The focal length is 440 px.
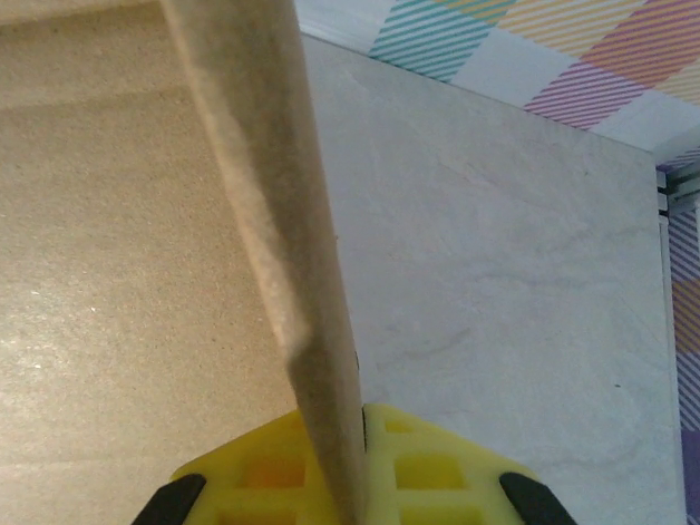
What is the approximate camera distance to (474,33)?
38.2 centimetres

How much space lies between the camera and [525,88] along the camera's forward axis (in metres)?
0.438

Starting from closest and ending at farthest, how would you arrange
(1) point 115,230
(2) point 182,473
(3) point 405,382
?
(2) point 182,473 < (1) point 115,230 < (3) point 405,382

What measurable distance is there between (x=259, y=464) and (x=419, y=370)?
12.24 inches

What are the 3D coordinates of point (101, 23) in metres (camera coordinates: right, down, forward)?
(-0.075, -0.072, 0.130)

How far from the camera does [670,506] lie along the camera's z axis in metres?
0.418

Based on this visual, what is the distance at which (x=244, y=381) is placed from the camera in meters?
0.139

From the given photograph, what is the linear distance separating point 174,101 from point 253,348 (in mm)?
80

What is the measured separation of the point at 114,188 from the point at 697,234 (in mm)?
633

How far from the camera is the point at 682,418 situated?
1.480ft

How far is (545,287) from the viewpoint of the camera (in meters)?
0.427

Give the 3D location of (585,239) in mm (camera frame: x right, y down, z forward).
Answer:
(246, -24, 457)

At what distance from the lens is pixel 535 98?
0.451m

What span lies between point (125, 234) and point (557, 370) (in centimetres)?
39.8

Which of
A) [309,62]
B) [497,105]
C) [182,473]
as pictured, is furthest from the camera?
[497,105]

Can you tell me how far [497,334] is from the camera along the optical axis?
39.8 cm

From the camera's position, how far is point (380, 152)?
0.401 m

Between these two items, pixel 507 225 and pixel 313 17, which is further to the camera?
pixel 507 225

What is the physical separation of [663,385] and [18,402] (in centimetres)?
53.5

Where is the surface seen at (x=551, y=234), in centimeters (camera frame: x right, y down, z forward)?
(20.4, -2.8, 44.4)

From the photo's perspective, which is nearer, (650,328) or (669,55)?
(669,55)

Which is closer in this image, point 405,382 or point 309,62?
point 405,382

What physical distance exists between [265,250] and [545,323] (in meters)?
0.420
